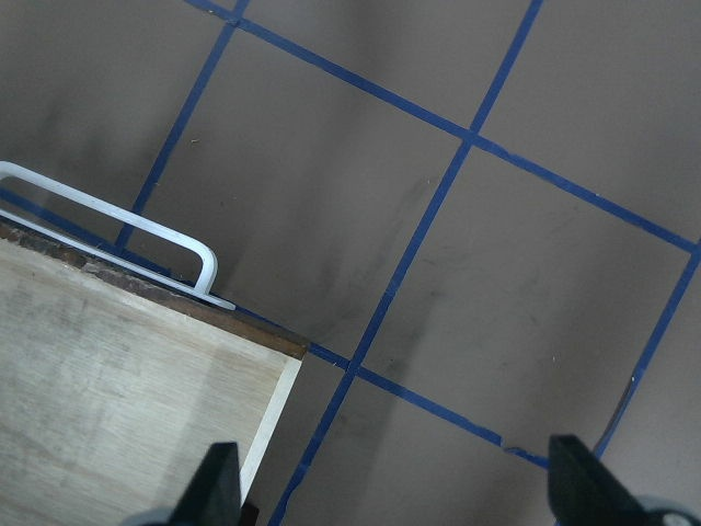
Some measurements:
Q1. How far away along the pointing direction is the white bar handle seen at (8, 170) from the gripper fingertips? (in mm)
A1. The remaining forward travel before the fingers are even with the white bar handle seen at (8, 170) is 182 mm.

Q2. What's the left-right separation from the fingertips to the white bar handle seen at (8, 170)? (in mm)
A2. Relative to the jaws, the side-to-side position of the white bar handle seen at (8, 170) is 239 mm left.

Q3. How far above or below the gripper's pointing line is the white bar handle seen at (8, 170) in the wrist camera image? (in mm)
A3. In the tool frame, the white bar handle seen at (8, 170)'s up/down displacement from the approach line is 103 mm up.

